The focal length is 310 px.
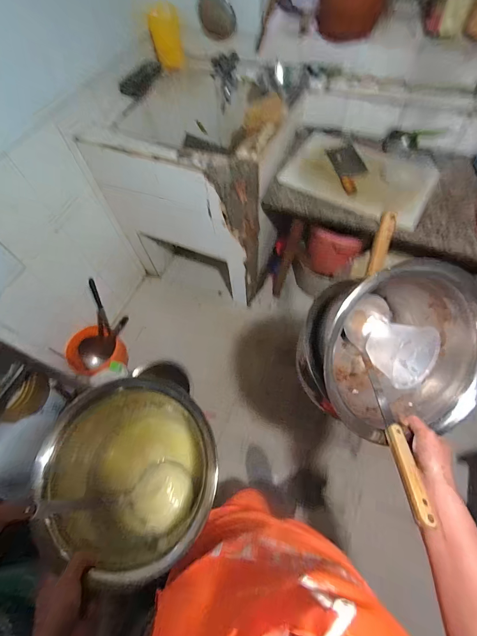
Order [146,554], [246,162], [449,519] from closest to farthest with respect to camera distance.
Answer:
[449,519] < [146,554] < [246,162]

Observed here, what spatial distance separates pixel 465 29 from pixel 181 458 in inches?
55.33

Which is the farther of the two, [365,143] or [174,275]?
[174,275]

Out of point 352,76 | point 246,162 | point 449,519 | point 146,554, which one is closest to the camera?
point 449,519

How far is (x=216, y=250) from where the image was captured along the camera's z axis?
4.974 feet

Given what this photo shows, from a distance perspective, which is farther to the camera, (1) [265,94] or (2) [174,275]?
(2) [174,275]

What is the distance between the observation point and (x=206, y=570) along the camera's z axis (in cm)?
34.2

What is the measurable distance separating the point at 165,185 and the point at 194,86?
1.412 ft

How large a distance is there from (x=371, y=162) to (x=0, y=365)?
1286 millimetres

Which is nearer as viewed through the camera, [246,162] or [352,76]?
[246,162]

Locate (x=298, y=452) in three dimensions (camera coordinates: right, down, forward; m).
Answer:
(0.252, 0.566, 1.288)

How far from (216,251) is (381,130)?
832mm

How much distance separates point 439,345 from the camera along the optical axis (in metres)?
0.52

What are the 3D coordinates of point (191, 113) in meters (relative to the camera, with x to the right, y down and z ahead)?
(-0.210, -0.905, 1.339)

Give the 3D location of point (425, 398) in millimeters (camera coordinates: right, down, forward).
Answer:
(309, 133, 510)

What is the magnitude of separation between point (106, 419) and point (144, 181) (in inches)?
42.61

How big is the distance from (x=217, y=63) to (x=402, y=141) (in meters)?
0.74

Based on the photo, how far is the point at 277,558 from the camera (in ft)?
1.25

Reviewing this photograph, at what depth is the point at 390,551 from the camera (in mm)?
1018

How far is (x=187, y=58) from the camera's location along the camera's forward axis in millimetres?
1224

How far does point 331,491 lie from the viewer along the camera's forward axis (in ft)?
3.92

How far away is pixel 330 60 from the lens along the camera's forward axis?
3.588 feet

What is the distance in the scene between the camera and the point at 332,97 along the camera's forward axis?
3.605 ft
